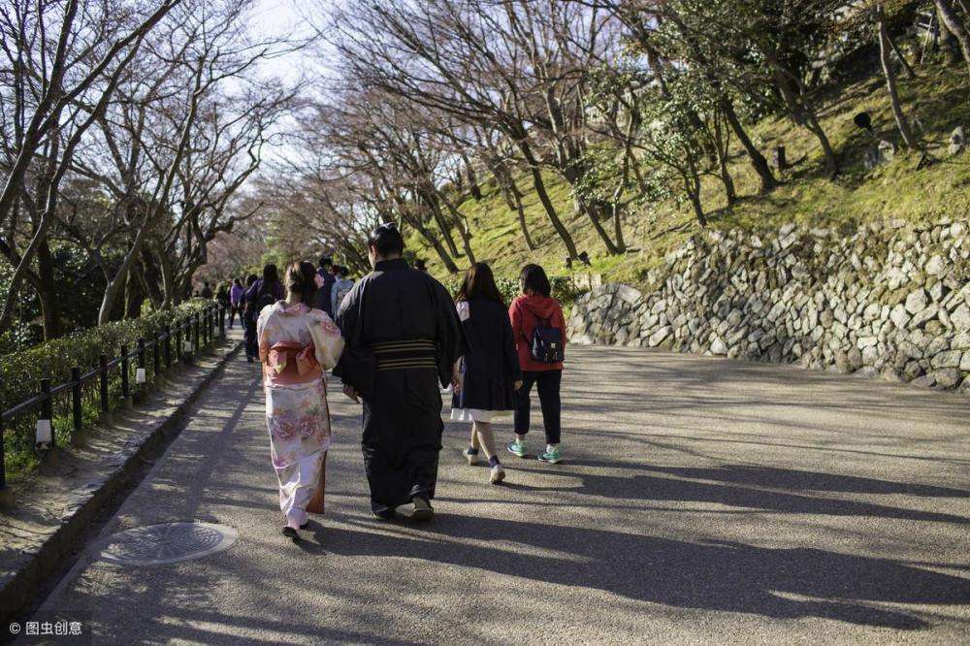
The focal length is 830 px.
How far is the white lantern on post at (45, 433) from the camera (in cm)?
615.2
